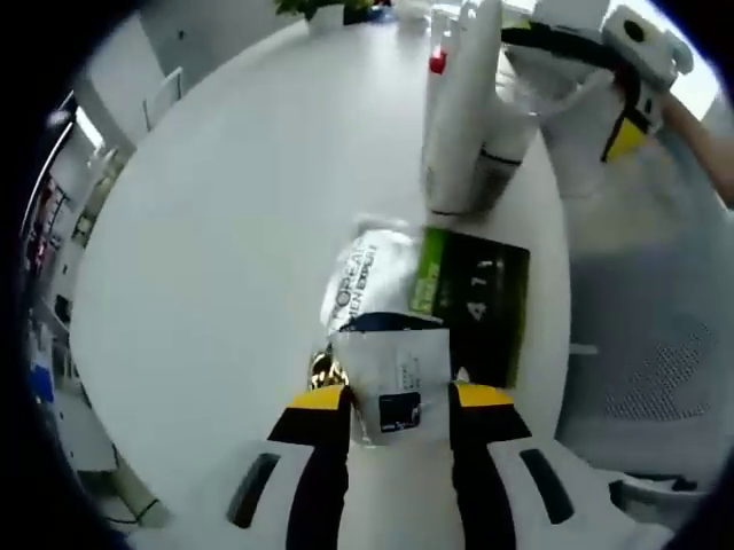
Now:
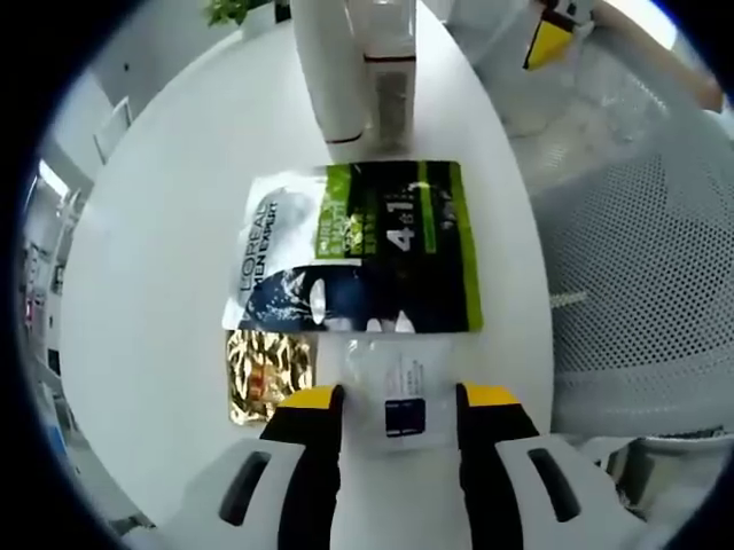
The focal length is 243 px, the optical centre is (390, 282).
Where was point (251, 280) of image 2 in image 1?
[345, 311]
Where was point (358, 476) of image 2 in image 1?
[401, 477]
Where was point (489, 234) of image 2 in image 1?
[536, 315]
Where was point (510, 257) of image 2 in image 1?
[546, 336]
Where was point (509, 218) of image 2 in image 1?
[553, 304]
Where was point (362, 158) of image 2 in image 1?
[453, 225]
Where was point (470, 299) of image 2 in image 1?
[512, 363]
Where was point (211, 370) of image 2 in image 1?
[288, 378]
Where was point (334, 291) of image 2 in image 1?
hidden
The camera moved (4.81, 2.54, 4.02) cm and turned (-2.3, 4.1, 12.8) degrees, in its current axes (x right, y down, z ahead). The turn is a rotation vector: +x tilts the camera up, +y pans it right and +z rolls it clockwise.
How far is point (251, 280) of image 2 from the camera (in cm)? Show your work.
Same point in image 1: (345, 311)
Lens distortion: too large to triangulate
Estimated depth ≈ 13.7 cm
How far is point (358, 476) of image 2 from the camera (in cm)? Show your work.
Same point in image 1: (401, 477)
Lens distortion: too large to triangulate
Estimated depth ≈ 10.6 cm
